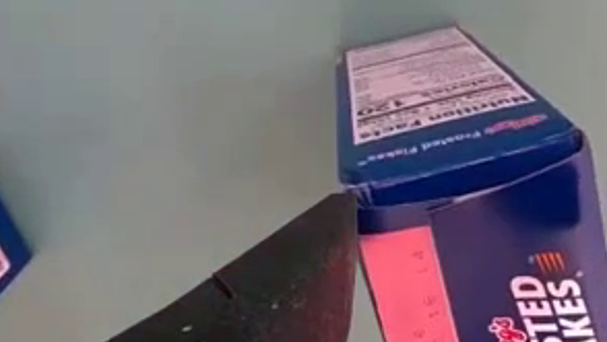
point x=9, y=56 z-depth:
22.4 centimeters
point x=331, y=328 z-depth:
9.3 centimeters
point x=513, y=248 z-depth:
10.8 centimeters
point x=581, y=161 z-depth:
10.4 centimeters
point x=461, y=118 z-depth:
12.5 centimeters
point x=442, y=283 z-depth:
11.1 centimeters
